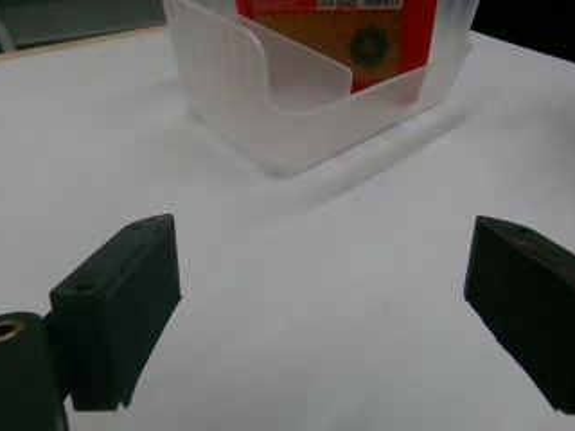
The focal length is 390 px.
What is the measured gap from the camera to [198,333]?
175 millimetres

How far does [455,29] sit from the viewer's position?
1.076ft

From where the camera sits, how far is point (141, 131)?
0.29m

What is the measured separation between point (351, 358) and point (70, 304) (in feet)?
0.44

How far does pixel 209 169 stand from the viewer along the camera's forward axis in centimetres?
26.2

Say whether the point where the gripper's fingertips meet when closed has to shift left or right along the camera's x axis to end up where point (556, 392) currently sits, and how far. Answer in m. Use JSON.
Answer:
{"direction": "right", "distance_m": 0.040}

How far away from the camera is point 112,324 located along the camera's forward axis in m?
0.06

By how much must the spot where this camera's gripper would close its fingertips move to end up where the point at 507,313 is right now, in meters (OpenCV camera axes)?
(0.037, 0.014, -0.030)

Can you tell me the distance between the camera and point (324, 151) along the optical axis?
0.874 ft

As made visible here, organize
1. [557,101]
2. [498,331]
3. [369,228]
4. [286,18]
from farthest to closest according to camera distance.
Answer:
[557,101] → [286,18] → [369,228] → [498,331]

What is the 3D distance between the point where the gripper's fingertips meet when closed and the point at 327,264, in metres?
0.10

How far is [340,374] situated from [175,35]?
23.8cm

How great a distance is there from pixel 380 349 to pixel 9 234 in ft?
0.66

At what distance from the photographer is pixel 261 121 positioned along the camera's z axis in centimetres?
23.5

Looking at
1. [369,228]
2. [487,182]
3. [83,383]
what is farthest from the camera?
[487,182]

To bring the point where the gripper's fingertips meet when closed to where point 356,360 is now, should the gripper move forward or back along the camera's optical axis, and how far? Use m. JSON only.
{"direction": "forward", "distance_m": 0.059}

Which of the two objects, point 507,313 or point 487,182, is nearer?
point 507,313

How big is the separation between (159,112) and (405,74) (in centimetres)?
19.1

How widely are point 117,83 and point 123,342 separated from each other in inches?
13.09

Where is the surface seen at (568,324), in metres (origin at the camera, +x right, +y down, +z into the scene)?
(0.049, 0.019, 0.068)

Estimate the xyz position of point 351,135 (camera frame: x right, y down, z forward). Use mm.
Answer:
(45, -57, 278)

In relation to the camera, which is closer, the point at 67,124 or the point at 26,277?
the point at 26,277

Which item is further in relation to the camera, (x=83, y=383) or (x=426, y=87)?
(x=426, y=87)

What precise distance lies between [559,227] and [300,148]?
172 mm

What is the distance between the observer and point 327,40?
0.987 feet

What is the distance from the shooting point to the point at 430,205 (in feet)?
0.83

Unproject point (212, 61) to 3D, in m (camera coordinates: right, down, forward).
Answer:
(-0.047, -0.097, 0.243)
